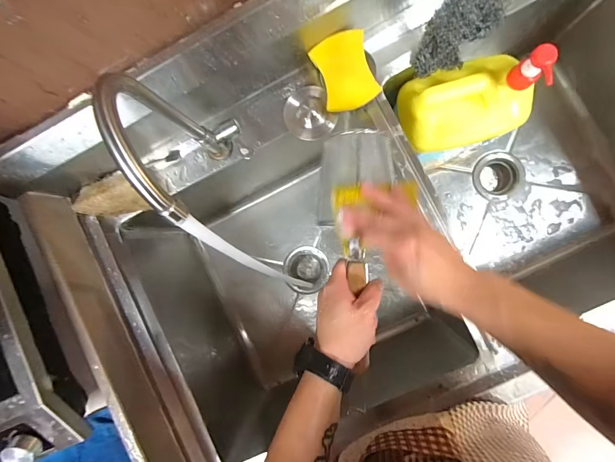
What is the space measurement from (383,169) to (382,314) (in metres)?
0.45

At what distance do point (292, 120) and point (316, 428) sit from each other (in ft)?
1.39

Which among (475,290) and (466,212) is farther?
(466,212)

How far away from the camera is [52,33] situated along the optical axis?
14.17 inches

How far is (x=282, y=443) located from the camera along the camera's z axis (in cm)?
32.6

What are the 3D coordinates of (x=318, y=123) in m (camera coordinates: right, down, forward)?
(0.018, -0.174, 0.530)

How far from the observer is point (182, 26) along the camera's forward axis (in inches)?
16.71

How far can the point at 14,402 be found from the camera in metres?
0.43

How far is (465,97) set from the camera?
498mm

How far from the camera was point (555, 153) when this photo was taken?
74.3 cm

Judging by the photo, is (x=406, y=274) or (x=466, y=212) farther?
(x=466, y=212)

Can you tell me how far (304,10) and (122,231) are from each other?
456mm

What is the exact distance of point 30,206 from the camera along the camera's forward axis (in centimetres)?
48.7

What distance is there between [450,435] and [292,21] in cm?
55.4

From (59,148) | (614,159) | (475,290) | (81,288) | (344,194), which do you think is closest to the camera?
(475,290)

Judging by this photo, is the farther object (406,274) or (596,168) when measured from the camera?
(596,168)

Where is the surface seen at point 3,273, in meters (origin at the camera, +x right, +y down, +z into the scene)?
(-0.411, 0.058, 0.442)

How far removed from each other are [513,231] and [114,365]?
0.83 m

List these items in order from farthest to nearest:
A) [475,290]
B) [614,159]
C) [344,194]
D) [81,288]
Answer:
1. [614,159]
2. [81,288]
3. [344,194]
4. [475,290]

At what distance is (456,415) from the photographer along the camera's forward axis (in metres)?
0.43

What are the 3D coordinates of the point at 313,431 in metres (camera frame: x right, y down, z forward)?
(0.006, 0.201, 0.329)

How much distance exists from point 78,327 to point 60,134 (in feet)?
0.91

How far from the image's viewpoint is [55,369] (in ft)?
1.61
